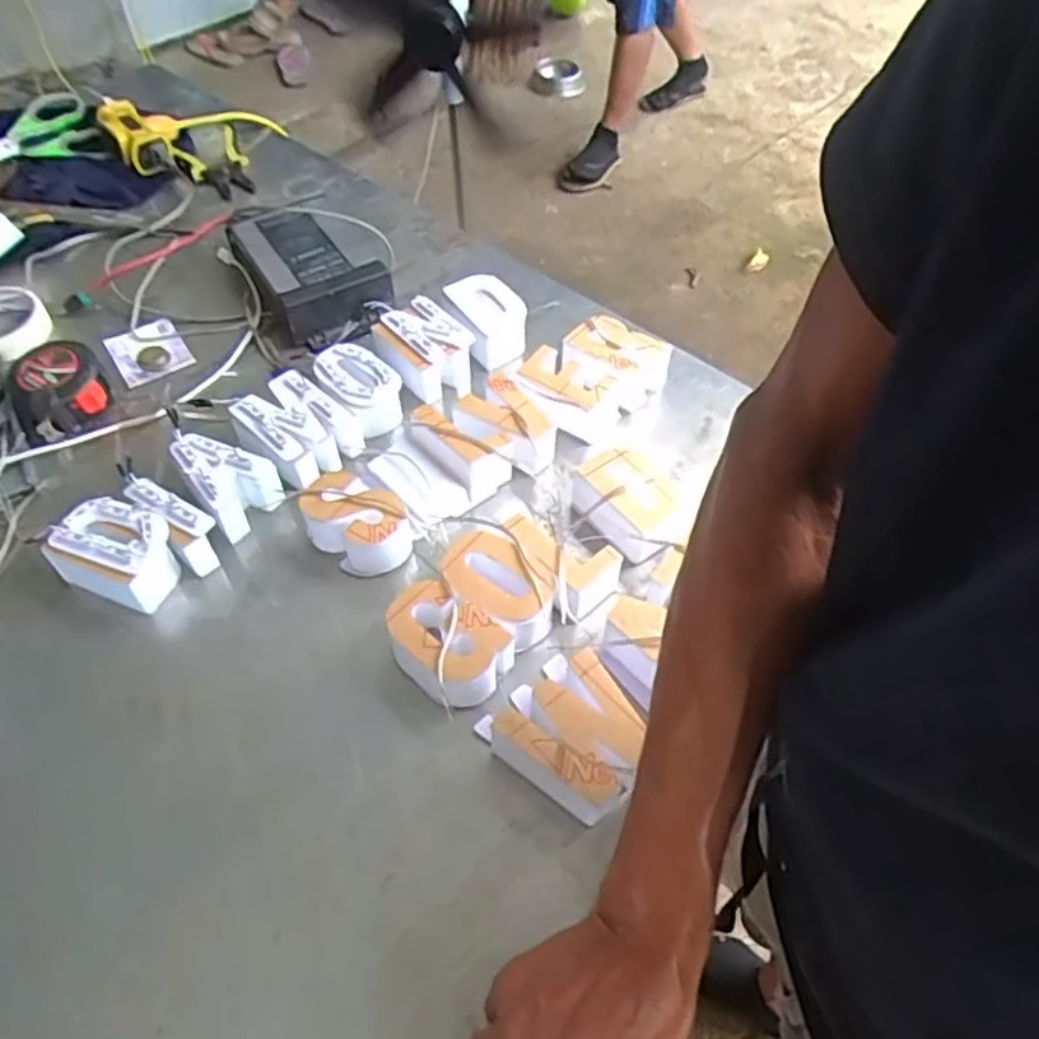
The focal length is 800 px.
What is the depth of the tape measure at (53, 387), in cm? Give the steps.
Opposite edges: (13, 411), (103, 372)
Real size ≈ 8.8 cm
Size in the image = √((103 − 13)² + (411 − 372)²) = 98 px
Depth = focal length × real size / size in the image = 800 × 8.8 / 98 = 71.8 cm
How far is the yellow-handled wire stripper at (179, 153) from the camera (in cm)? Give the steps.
Opposite edges: (94, 116), (288, 135)
Real size ≈ 23.8 cm
Size in the image = √((288 − 94)² + (135 − 116)²) = 195 px
Depth = focal length × real size / size in the image = 800 × 23.8 / 195 = 97.6 cm
